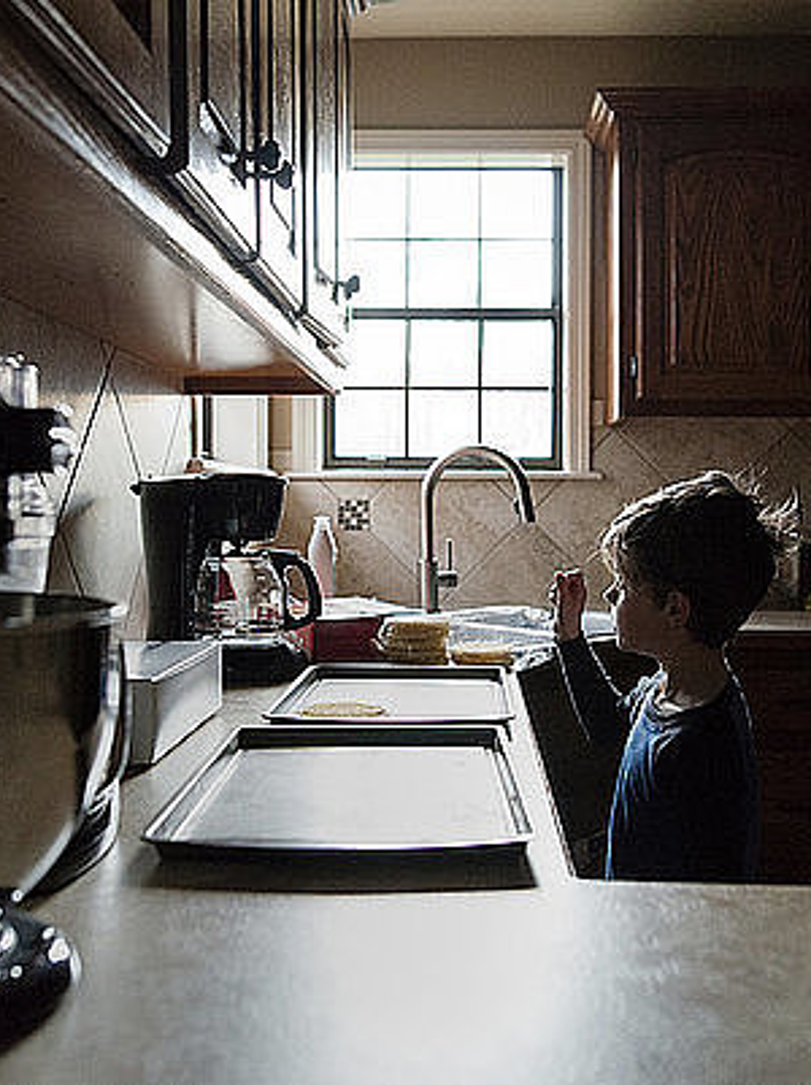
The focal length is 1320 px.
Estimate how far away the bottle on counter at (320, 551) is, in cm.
359.6
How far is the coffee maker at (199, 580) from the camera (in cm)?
190.5
